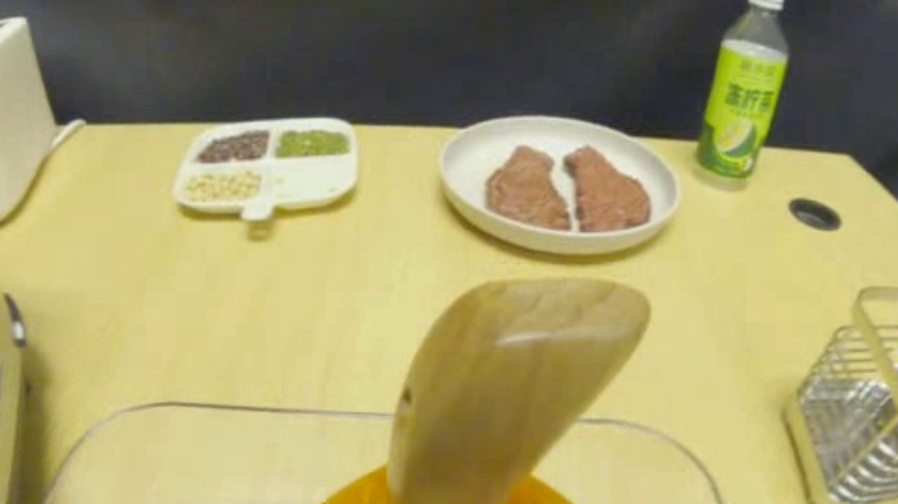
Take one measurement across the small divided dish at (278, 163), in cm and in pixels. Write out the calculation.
Actual span ≈ 16.2 cm
Edges: (177, 177), (357, 163)
Apparent span = √((357 - 177)² + (177 - 163)²) = 181 px
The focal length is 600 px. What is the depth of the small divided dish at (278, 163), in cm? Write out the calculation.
Distance = focal length · actual span / apparent span = 600 · 16.2 / 181 = 53.7 cm
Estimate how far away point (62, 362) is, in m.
0.324
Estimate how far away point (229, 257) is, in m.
0.425
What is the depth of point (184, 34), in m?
0.637
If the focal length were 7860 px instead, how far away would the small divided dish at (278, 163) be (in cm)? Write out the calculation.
Distance = focal length · actual span / apparent span = 7860 · 16.2 / 181 = 703.5 cm
